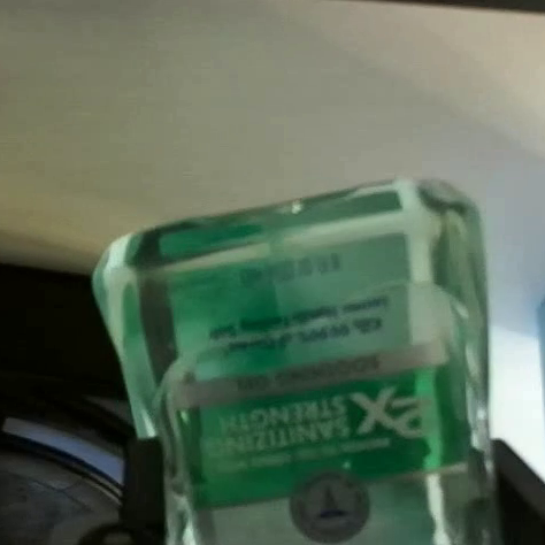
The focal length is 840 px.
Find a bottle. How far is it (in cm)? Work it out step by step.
Location: (296, 311)
Opposite edges: (165, 451), (486, 419)
Size in pixels = √((486 - 165)² + (451 - 419)²) = 323 px
True size ≈ 5.6 cm
Depth = focal length · true size / size in pixels = 840 · 5.6 / 323 = 14.6 cm
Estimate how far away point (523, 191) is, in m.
0.23
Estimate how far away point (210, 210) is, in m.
0.24
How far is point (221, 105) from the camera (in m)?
0.21
